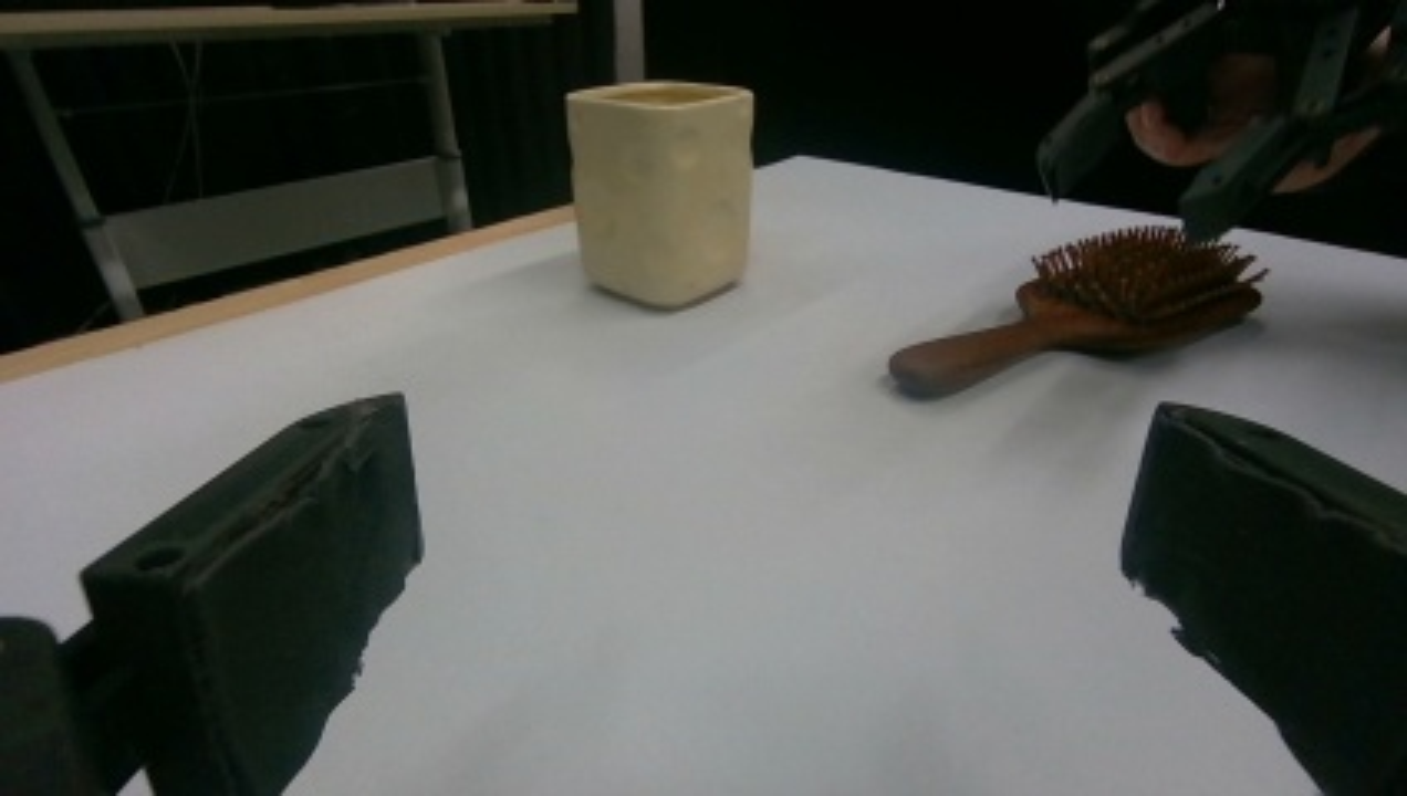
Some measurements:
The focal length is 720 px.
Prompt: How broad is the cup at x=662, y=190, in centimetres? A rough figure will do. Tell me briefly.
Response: The real width of the cup at x=662, y=190 is roughly 10 cm.

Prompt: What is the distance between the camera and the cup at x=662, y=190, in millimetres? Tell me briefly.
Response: Along the camera's viewing axis, the cup at x=662, y=190 is 366 mm out.

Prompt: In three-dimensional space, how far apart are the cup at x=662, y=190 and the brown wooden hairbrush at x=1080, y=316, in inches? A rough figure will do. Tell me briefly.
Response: The cup at x=662, y=190 and the brown wooden hairbrush at x=1080, y=316 are 9 in apart.

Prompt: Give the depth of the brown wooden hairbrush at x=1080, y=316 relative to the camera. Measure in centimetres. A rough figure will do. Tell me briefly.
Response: The distance from the camera to the brown wooden hairbrush at x=1080, y=316 is 36 cm.

